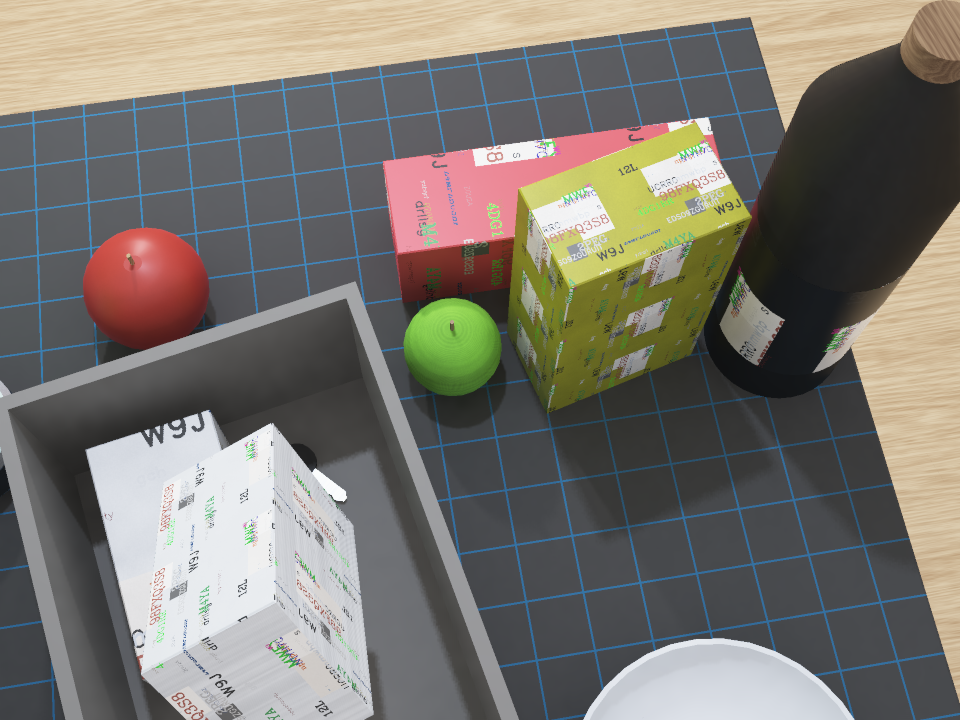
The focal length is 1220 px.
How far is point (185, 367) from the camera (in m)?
0.66
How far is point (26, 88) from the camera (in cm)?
156.6
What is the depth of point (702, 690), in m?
0.69
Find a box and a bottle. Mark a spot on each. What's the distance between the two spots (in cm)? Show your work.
Box: pixel (620, 264), depth ≈ 60.1 cm
Bottle: pixel (843, 210), depth ≈ 56.1 cm
Offset across the image ≈ 10.0 cm
Depth offset = 60.1 - 56.1 = 4.0 cm
Distance = √(offset across the image² + depth offset²) = √(10.0² + 4.0²) = 10.8 cm
